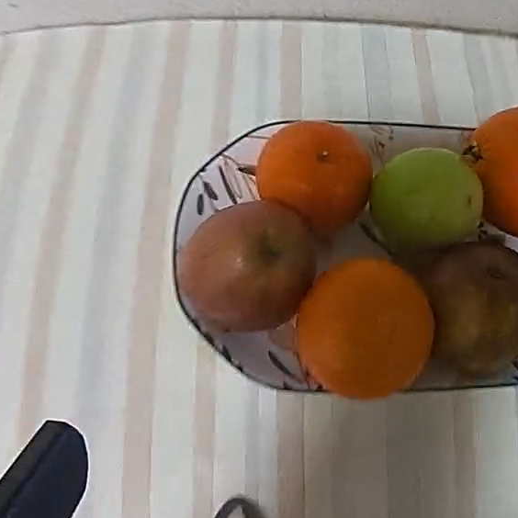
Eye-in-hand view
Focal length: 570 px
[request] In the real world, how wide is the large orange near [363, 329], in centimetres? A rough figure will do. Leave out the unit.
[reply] 6
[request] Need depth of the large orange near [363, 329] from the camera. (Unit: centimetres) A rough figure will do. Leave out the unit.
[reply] 24
